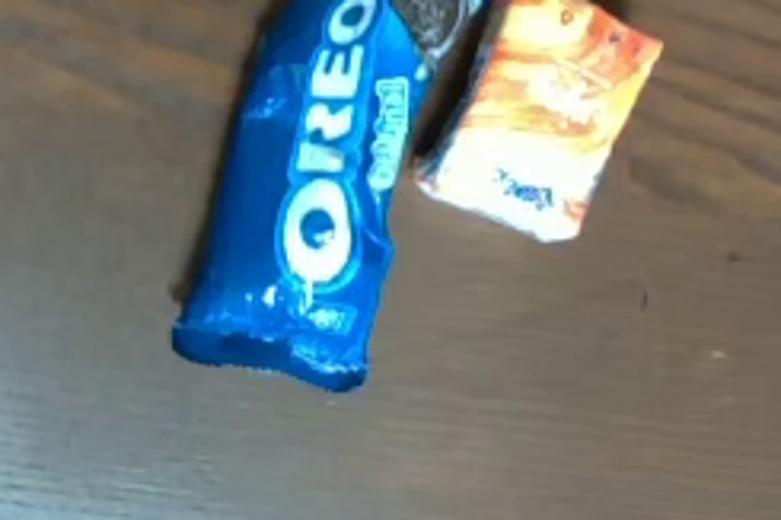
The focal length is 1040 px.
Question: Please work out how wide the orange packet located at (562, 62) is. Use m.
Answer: About 0.049 meters.

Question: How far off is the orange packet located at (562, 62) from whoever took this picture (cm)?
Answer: About 31.5 centimeters.

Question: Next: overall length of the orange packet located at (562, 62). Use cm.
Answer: About 7.1 centimeters.

